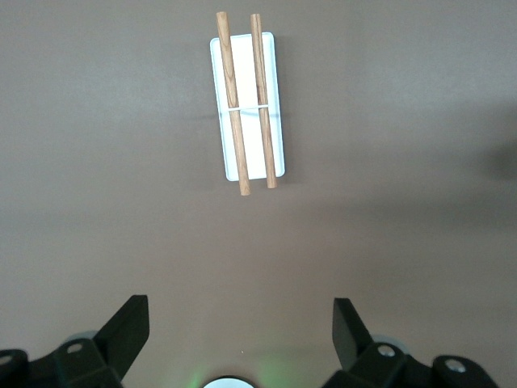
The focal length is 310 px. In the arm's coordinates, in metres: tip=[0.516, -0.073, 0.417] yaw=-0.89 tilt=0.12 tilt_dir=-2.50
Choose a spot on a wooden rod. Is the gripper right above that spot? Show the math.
Wooden rod: at (223, 28)
Going straight down, the gripper lands at: (256, 184)
Offset right in the picture ≈ -0.036 m
Offset up in the picture ≈ 0.224 m
Picture right, in the arm's axes = (cos(yaw), sin(yaw)) = (cos(-0.89), sin(-0.89)) = (0.629, -0.777)
Picture up, in the arm's axes = (-sin(yaw), cos(yaw)) = (0.777, 0.629)
Move = offset right × picture right + offset up × picture up = -0.036 × (0.629, -0.777) + 0.224 × (0.777, 0.629) = (0.151, 0.169) m
Goal = tip + move = (0.516, -0.073) + (0.151, 0.169) = (0.667, 0.096) m
Distance to move = √(0.151² + 0.169²) = 0.227 m
Lined up (within 0.02 m)? 0.227 ≥ 0.02, so no
